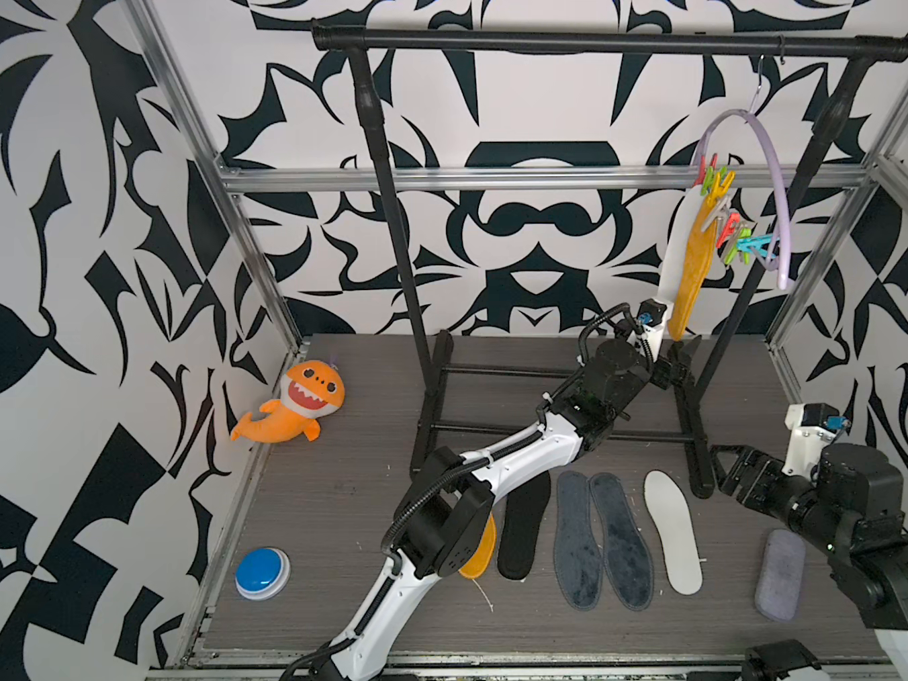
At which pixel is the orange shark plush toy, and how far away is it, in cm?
(309, 389), 102.5 cm
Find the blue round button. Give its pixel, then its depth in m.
(264, 571), 0.863 m
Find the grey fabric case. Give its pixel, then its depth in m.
(781, 580), 0.837 m
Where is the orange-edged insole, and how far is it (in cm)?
(667, 502), 96.0 cm
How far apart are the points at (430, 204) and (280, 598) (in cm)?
76.8
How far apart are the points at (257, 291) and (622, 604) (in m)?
0.98
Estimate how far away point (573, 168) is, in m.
0.94
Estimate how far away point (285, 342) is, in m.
1.25
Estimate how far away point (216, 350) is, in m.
0.97
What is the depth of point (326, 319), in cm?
123.1
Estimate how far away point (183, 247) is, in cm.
87.0
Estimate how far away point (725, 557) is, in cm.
89.1
